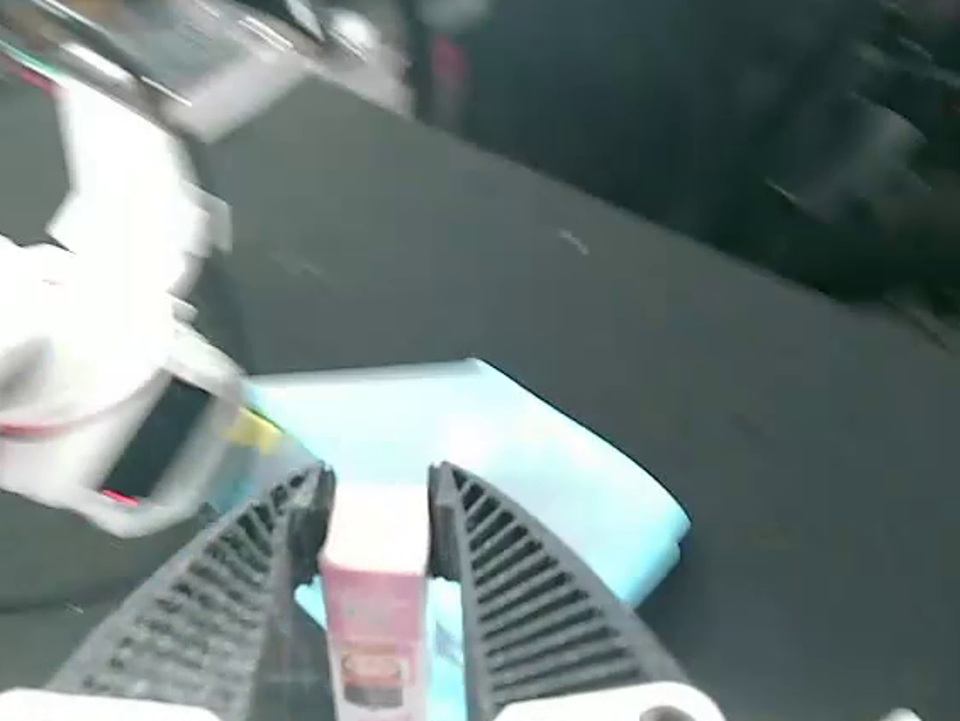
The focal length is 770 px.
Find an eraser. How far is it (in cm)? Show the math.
Position in the image: (375, 616)
Edges: (326, 623), (428, 623)
Size in pixels = 428 − 326 = 102 px
Real size ≈ 1.7 cm
Distance from the camera = focal length × real size ÷ size in pixels = 770 × 1.7 ÷ 102 = 12.8 cm
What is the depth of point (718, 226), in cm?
78.0
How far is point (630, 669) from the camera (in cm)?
8.4
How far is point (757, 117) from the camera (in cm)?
70.4
